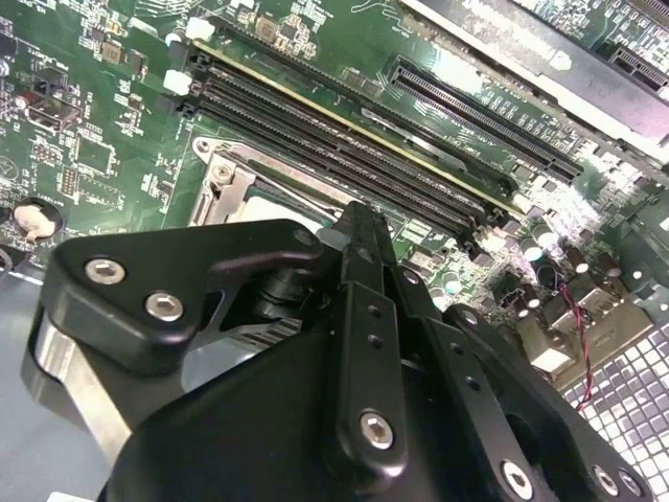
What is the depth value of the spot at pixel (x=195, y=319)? approx. 7 centimetres
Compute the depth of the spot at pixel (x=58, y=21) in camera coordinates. approx. 16 centimetres
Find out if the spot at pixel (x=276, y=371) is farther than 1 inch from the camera yes
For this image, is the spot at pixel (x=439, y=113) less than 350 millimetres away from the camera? yes
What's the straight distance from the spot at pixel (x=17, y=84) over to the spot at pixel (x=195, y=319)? approx. 17 centimetres
